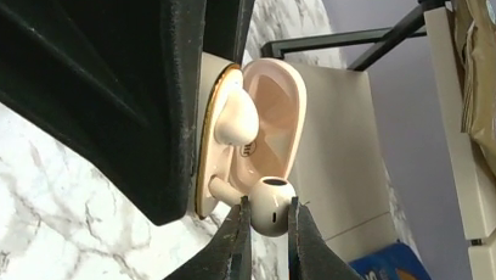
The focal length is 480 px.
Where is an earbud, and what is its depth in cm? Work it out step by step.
Location: (237, 119)
Edge pixels: (236, 88), (236, 145)
Span in pixels = 145 - 88 = 57 px
Real span ≈ 1.6 cm
Depth = focal length · real span / span in pixels = 480 · 1.6 / 57 = 13.5 cm
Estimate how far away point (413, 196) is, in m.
0.851
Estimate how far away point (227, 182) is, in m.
0.159
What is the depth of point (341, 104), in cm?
69.3
